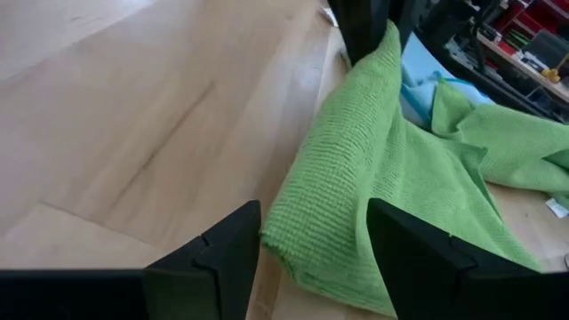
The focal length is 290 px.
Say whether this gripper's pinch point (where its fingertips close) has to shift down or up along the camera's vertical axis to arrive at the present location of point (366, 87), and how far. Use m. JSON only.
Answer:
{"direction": "up", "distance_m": 0.053}

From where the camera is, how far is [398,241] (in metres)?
0.081

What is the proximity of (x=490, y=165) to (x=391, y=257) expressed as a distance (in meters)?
0.242

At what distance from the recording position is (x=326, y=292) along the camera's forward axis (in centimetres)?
11.7

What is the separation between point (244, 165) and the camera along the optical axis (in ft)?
0.498

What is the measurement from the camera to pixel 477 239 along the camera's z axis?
0.182 meters

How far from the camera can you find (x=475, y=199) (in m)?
0.209

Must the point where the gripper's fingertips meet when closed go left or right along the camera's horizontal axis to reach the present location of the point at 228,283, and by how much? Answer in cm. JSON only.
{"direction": "left", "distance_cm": 2.4}

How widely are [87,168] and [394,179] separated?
0.149 m

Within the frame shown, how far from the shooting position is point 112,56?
157 millimetres

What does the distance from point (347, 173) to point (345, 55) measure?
0.785 feet

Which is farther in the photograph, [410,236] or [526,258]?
[526,258]

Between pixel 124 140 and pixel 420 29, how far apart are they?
0.498 meters

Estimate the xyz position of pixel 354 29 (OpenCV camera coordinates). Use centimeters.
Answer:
(3.8, -7.3, 15.8)

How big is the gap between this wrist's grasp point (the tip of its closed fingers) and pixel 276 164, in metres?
0.059

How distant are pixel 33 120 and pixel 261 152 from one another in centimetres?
10.2

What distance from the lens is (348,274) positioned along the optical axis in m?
0.103

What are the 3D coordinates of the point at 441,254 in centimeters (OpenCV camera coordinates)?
(3.5, 2.1, 6.4)

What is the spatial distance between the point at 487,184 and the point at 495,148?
1.41 inches

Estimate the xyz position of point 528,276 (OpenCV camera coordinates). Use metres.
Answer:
(0.037, 0.018, 0.043)

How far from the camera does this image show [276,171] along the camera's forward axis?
0.160 metres

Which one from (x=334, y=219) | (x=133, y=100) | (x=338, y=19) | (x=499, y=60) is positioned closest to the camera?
(x=334, y=219)

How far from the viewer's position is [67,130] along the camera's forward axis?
0.119 meters

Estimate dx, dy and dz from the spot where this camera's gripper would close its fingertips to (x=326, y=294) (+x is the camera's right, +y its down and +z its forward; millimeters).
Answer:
(6, 36, 9)

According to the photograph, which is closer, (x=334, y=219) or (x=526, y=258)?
(x=334, y=219)

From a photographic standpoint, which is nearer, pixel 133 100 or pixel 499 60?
pixel 133 100

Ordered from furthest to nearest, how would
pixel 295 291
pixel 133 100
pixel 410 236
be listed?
pixel 133 100
pixel 295 291
pixel 410 236
